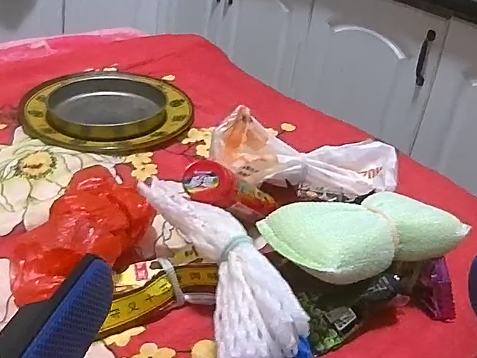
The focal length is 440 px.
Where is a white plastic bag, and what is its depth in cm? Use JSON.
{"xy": [306, 161], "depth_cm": 37.9}
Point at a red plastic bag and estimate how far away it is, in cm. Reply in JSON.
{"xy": [79, 229], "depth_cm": 21.2}
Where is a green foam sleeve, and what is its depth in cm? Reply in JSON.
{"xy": [355, 240], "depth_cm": 24.5}
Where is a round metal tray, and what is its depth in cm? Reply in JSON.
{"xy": [105, 113], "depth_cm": 45.4}
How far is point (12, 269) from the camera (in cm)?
19.6
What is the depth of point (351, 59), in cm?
107.3
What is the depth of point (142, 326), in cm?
23.3
